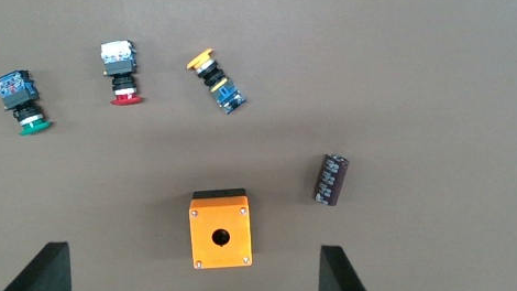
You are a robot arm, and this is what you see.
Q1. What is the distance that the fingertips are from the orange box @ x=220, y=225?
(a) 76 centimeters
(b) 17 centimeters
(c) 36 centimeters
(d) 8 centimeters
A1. (c) 36 centimeters

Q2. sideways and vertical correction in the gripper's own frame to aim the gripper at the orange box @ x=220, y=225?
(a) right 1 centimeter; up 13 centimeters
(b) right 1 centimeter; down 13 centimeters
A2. (b) right 1 centimeter; down 13 centimeters

